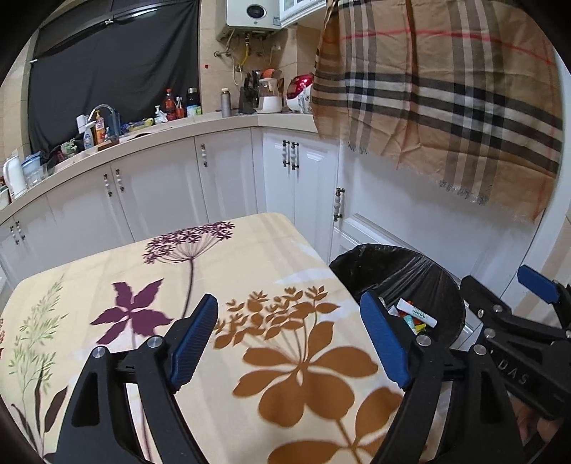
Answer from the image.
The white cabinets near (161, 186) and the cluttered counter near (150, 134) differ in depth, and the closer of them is the cluttered counter.
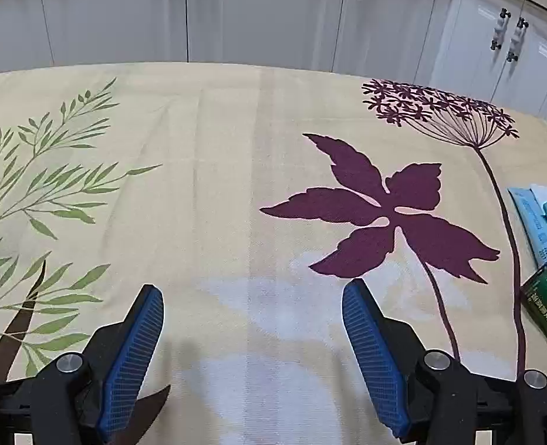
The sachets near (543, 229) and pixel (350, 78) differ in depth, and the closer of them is the sachets near (543, 229).
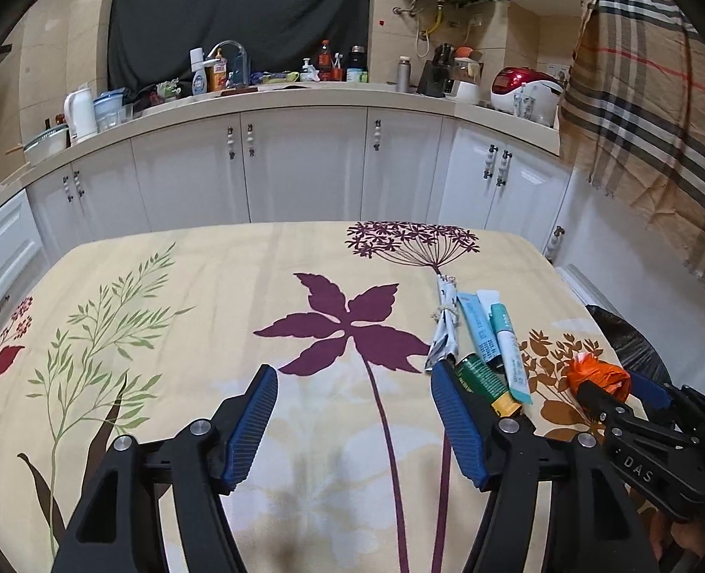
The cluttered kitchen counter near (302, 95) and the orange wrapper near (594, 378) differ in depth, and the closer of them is the orange wrapper.
